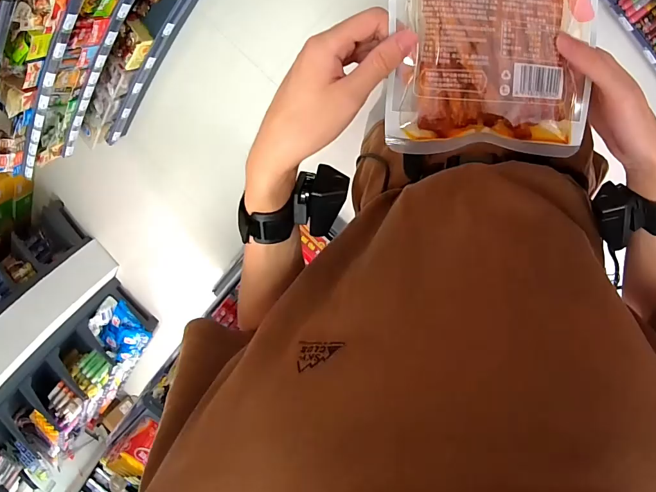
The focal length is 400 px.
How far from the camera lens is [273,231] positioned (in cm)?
33.1

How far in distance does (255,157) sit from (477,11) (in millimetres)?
188

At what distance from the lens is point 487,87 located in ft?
0.786

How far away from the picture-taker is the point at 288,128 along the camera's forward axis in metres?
0.261

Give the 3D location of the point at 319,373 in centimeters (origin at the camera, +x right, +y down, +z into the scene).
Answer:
(-0.7, 8.2, 24.6)

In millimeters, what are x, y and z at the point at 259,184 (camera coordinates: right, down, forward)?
(-51, -45, 292)

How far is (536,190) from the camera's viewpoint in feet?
1.069

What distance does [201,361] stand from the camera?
1.126 ft

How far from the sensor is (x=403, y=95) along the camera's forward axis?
0.864 feet

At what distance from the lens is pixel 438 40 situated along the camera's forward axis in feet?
0.756

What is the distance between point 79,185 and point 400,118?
8.086ft

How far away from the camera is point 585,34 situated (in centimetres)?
20.9

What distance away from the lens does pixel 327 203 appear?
33.2 centimetres

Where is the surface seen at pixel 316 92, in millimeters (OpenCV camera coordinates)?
(-10, -99, 247)
